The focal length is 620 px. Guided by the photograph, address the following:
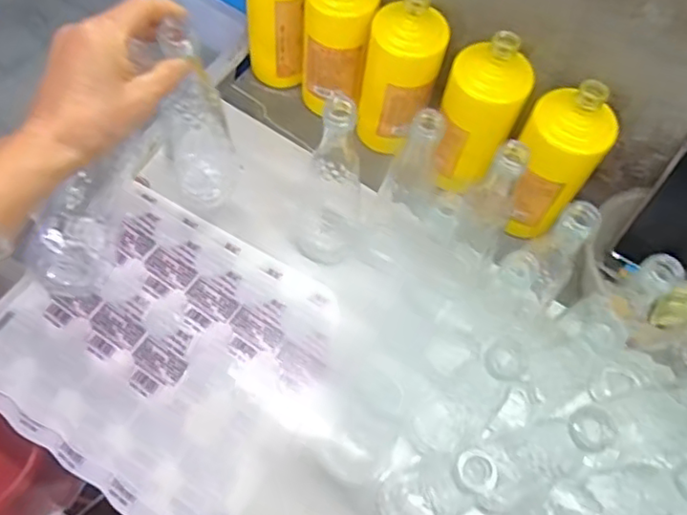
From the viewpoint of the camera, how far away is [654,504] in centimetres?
53.1

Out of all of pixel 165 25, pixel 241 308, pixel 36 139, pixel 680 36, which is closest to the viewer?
pixel 36 139

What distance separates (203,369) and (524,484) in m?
0.32

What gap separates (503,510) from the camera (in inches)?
22.56

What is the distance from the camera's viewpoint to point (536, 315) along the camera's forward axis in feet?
1.91

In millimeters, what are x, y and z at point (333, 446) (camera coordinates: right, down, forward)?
(-9, 183, 597)

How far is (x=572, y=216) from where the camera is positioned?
0.49 meters

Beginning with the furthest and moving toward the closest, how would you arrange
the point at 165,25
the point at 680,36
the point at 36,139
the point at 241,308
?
the point at 241,308 > the point at 680,36 > the point at 165,25 > the point at 36,139

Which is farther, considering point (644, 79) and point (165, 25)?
point (644, 79)

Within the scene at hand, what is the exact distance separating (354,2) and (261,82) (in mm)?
191

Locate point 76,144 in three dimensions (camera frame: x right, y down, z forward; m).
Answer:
(-0.158, -0.067, 0.367)

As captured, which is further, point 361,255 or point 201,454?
point 361,255

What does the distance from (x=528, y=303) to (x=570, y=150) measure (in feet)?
0.49

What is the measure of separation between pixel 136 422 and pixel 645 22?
1.908 ft

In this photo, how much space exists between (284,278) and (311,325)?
61 millimetres

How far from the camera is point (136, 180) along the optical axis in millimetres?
700

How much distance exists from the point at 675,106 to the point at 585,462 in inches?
13.31

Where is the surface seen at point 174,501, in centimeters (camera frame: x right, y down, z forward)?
(-15.4, 22.2, 55.7)

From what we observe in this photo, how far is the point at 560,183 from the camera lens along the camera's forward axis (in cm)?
62.4

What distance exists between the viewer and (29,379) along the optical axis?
1.952 ft

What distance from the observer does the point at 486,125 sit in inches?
25.34

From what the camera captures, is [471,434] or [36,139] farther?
[471,434]

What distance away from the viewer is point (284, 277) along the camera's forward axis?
668mm
